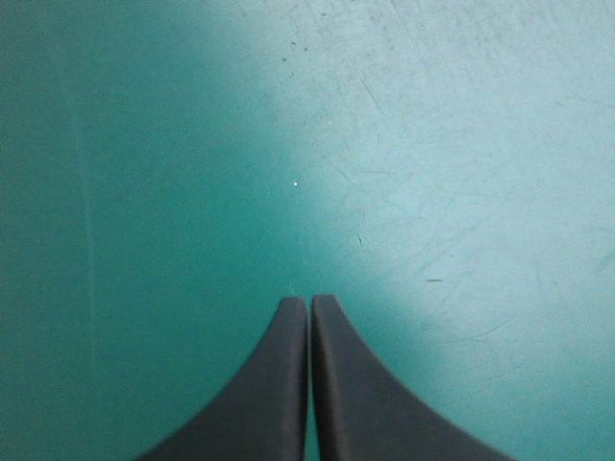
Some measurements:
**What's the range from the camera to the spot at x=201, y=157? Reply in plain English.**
The depth of the spot at x=201, y=157 is 33.4 cm.

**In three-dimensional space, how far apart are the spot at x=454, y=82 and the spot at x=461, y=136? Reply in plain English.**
Straight-line distance, the spot at x=454, y=82 to the spot at x=461, y=136: 3.7 cm.

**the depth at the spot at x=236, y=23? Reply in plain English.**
From the viewpoint of this photo, the spot at x=236, y=23 is 34.7 cm away.

